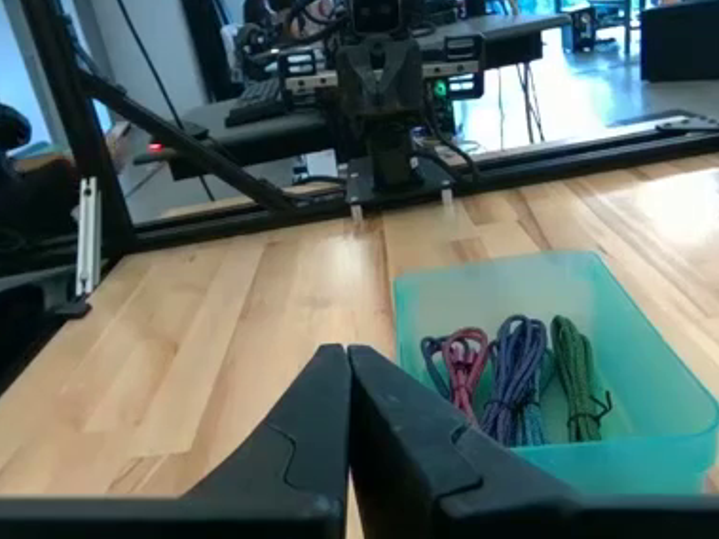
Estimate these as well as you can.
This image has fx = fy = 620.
### Pick the farther one: the spot at 8,302 or the spot at 128,167.
the spot at 128,167

### Pick the farther one: the spot at 107,355 or the spot at 251,166.
the spot at 251,166

### Pick the farther one: the spot at 496,340 or the spot at 693,274.
the spot at 693,274

### Where along the depth axis is the spot at 579,310, counting from the camera?
about 39.4 centimetres

### What's the as-the-crow-flies distance from the spot at 579,310 to the spot at 128,167?
about 69.8 centimetres

### How far from the spot at 8,302 is the spot at 107,355?
about 26.9 centimetres

